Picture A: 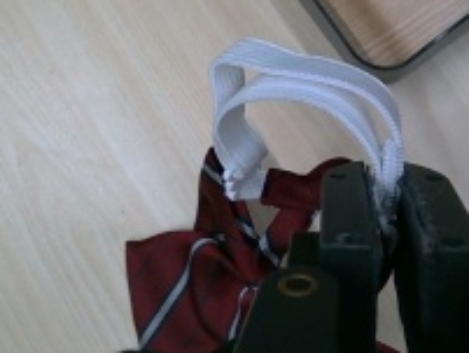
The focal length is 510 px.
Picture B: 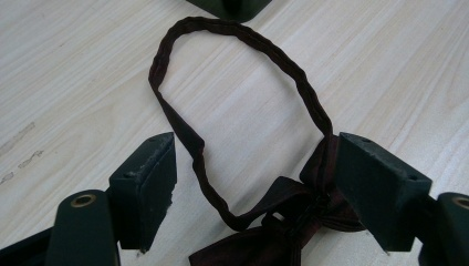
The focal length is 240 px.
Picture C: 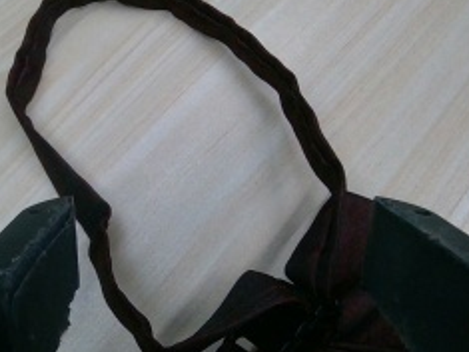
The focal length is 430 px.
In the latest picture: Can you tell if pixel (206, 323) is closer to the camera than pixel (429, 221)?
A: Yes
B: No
B
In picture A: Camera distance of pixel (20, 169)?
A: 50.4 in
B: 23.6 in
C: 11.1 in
C
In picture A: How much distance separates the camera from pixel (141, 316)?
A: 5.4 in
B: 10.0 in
B
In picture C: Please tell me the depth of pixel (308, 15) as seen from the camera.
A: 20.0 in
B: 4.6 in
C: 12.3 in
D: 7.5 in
D
